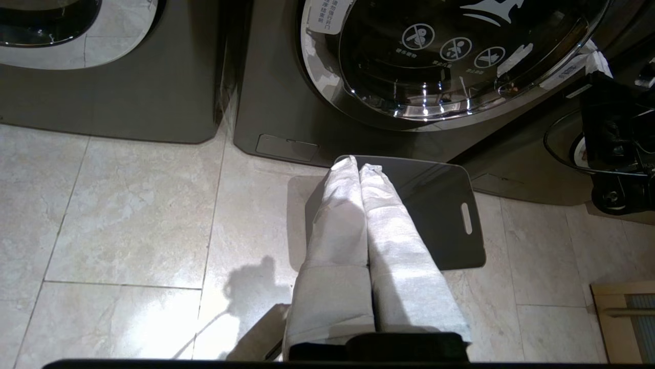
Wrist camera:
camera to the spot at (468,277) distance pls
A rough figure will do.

approx. 110 cm

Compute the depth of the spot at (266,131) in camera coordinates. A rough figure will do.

approx. 85 cm

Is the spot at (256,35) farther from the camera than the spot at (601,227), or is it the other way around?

the spot at (601,227)

